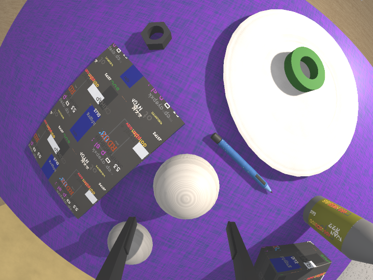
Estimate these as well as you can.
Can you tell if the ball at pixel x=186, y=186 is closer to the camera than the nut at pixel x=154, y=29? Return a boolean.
true
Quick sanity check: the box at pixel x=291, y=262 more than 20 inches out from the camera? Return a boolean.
false
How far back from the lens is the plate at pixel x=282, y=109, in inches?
7.8
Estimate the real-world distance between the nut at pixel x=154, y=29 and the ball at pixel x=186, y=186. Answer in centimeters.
18.6
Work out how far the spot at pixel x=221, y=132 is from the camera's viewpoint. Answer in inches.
8.0
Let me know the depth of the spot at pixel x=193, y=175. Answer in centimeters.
14.6
